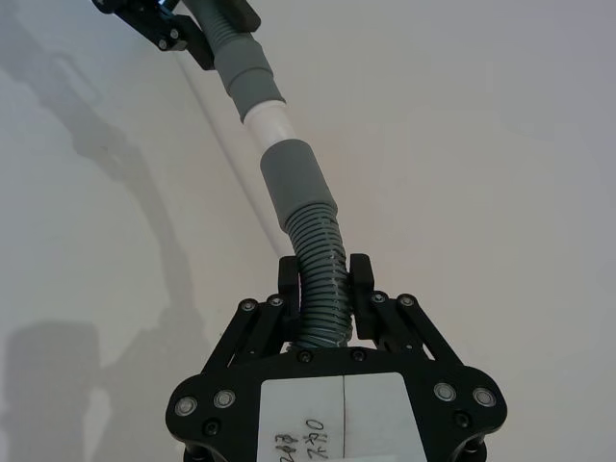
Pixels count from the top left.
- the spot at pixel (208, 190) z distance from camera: 464 mm
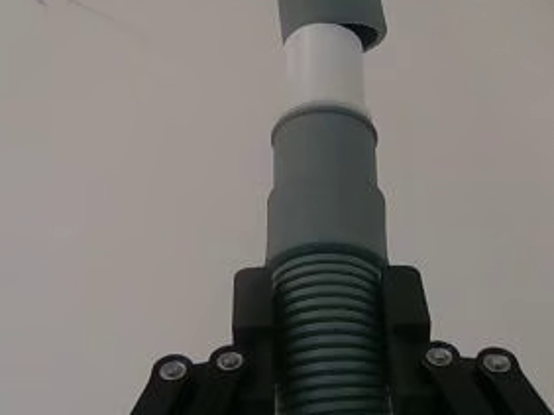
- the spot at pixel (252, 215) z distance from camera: 510 mm
